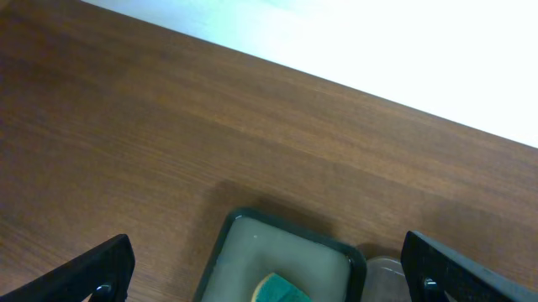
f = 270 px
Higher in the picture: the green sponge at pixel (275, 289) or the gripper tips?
the gripper tips
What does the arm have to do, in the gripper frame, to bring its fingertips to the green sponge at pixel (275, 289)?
0.7 centimeters right / 22.3 centimeters down / 15.1 centimeters forward
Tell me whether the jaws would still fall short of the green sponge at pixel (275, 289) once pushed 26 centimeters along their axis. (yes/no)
no
